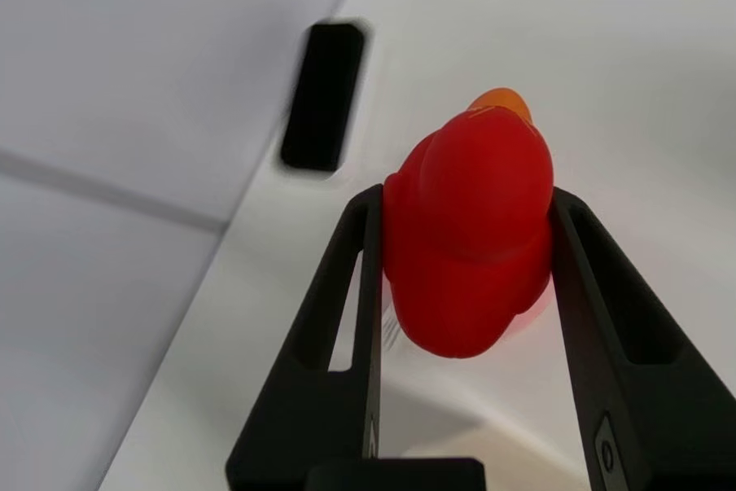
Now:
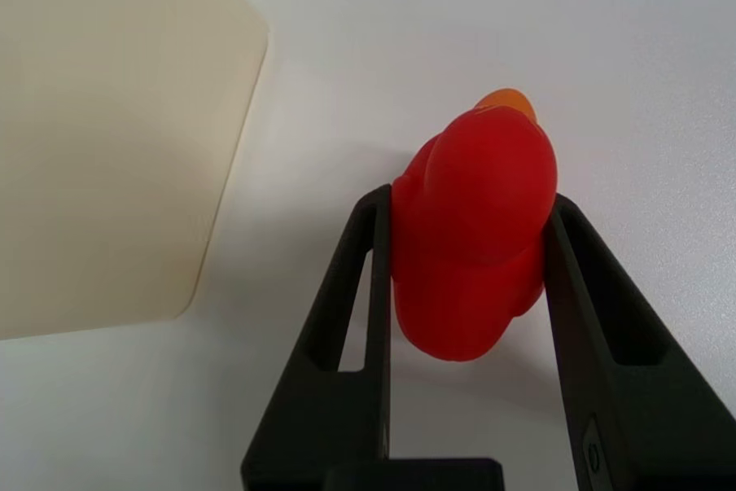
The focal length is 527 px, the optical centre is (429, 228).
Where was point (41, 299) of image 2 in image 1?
out of view
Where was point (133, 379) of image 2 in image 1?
out of view
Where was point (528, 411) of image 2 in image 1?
out of view
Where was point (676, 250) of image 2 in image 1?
out of view
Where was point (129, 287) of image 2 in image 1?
out of view
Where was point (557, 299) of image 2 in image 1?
on the gripper
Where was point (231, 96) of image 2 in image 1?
out of view
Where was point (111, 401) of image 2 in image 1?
out of view
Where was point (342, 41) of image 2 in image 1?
out of view
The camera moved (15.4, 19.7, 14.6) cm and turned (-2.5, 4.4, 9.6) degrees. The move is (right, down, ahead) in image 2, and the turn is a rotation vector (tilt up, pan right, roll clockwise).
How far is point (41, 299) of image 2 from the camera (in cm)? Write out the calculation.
In image 1: out of view, so can't triangulate
Depth by eye ≈ 12.2 cm
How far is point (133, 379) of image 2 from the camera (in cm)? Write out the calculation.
In image 1: out of view, so can't triangulate
Depth by eye ≈ 19.0 cm
